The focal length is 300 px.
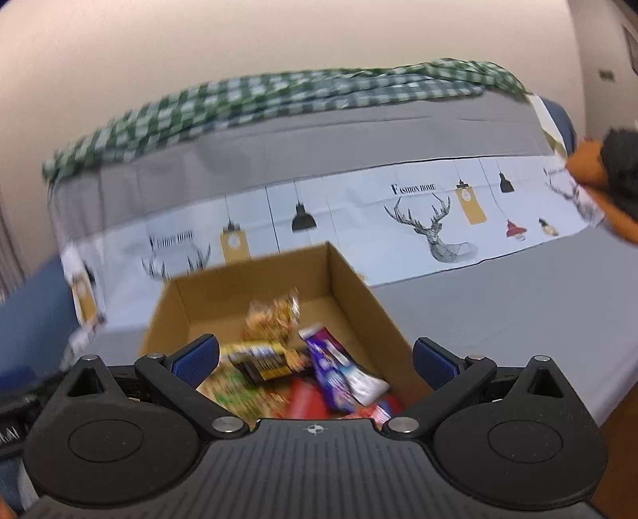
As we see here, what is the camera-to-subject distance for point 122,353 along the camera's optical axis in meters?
0.477

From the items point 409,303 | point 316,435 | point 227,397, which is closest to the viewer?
point 316,435

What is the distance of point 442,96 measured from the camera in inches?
28.32

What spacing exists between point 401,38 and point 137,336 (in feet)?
3.765

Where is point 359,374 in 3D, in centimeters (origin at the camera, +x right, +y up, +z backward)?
(5.2, -12.8, -34.0)

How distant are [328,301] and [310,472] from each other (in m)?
0.476

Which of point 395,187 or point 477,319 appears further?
point 395,187

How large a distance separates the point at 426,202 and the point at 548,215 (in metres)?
0.420

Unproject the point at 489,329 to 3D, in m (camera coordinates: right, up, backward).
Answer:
(0.284, -0.101, -0.424)

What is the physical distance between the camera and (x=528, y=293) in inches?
18.77

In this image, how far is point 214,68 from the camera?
704 millimetres

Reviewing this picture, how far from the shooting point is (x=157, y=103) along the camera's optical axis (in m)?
0.691

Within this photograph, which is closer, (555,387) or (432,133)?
(555,387)

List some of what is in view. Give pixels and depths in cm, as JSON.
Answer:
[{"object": "open cardboard box", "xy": [359, 288], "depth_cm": 37.3}, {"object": "purple bar", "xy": [330, 371], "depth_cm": 33.2}]

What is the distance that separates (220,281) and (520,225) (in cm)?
76.0

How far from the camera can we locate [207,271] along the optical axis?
0.463m

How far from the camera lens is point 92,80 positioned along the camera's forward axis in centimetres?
59.8

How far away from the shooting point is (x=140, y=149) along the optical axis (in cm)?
60.0
